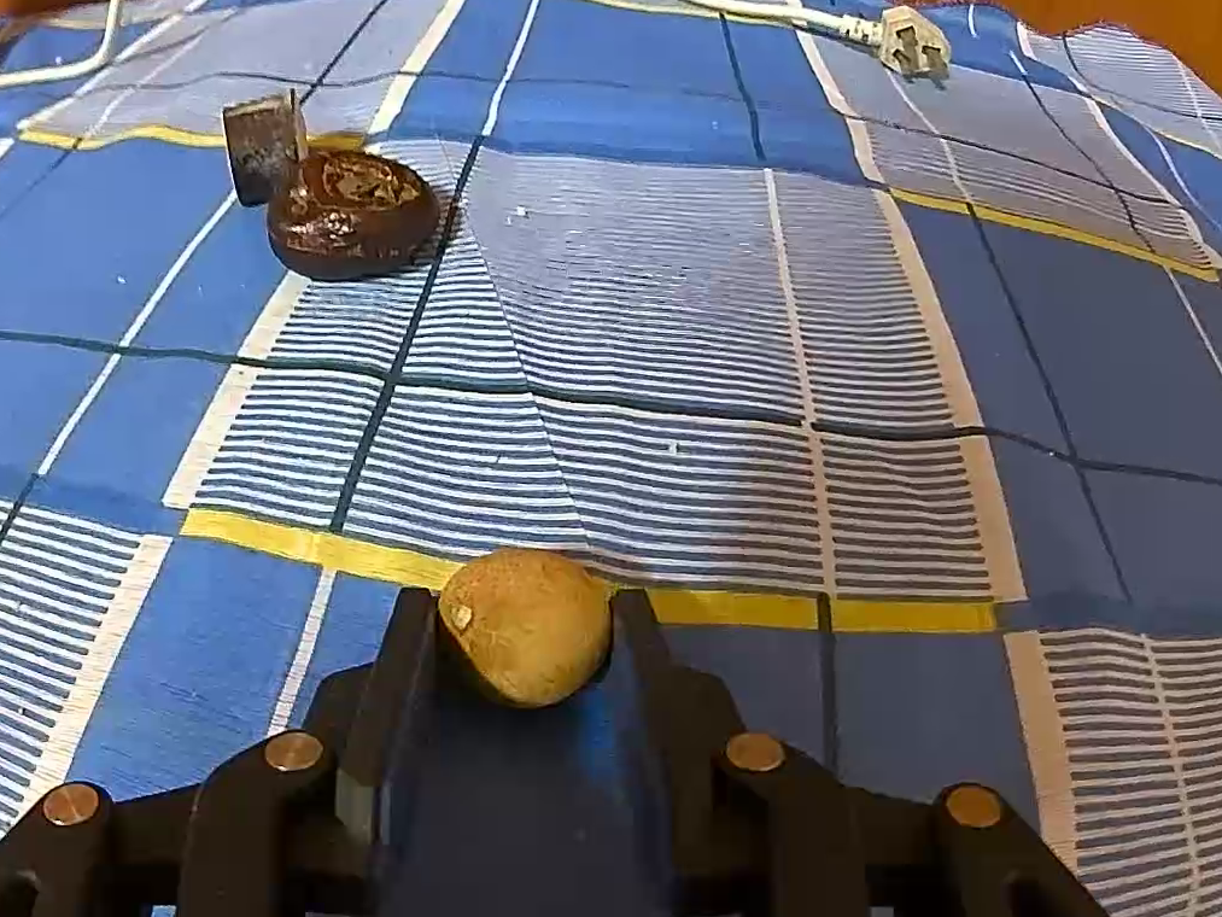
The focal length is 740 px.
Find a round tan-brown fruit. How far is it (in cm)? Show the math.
Location: (526, 618)
Edges: (490, 554), (575, 690)
Size in the image = √((575 − 490)² + (690 − 554)²) = 160 px
Physical size ≈ 2.5 cm
Depth = focal length × physical size ÷ size in the image = 740 × 2.5 ÷ 160 = 11.6 cm
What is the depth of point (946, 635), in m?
0.119
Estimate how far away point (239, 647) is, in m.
0.121
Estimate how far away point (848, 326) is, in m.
0.176
